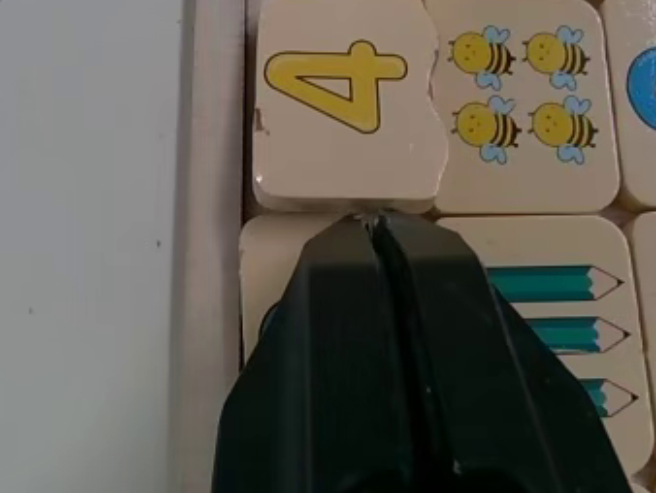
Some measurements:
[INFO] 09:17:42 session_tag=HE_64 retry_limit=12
[request] From where this photo was taken, how far away is the spot at (208, 80)? Roughly is fine.
[reply] 12 centimetres
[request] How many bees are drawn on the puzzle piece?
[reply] Four
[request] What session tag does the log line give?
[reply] The log line gives the session tag as HE_64.
[request] In this picture, how far from the camera is pixel (389, 185)? Roughly is fine.
[reply] 11 centimetres
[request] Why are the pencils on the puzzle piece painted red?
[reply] They're teal green, not red.
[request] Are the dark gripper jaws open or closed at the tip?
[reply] Closed
